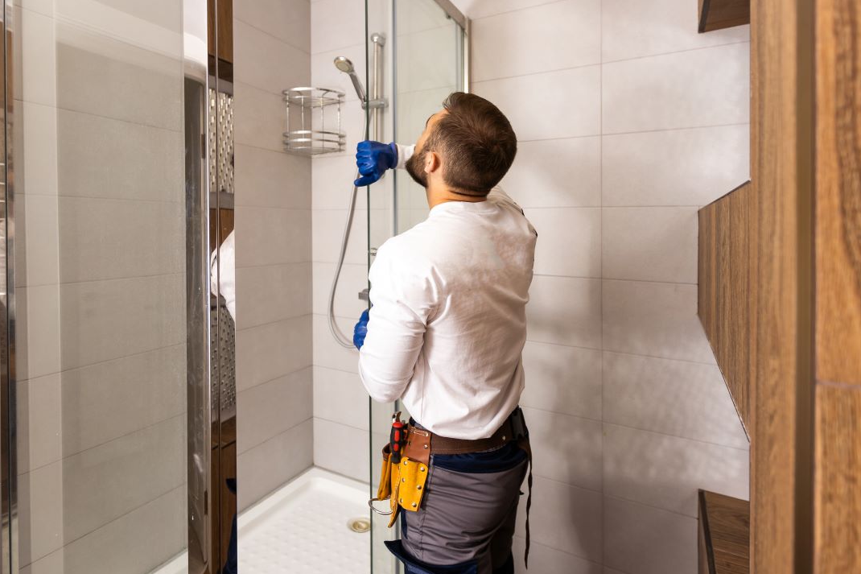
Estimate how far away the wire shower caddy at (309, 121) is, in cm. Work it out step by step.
Edge pixels: (313, 86), (313, 156)
True size ≈ 30.7 cm
Size in pixels = 156 - 86 = 70 px
Focal length ≈ 510 px
Depth = focal length * true size / size in pixels = 510 * 30.7 / 70 = 223.7 cm
